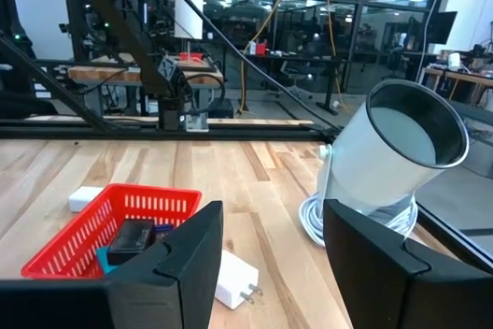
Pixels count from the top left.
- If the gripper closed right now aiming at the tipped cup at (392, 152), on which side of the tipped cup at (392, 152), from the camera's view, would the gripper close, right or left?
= left
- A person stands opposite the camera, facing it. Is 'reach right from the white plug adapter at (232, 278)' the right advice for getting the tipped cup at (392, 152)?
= no
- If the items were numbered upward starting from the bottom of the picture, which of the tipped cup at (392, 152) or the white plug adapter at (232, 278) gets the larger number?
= the tipped cup
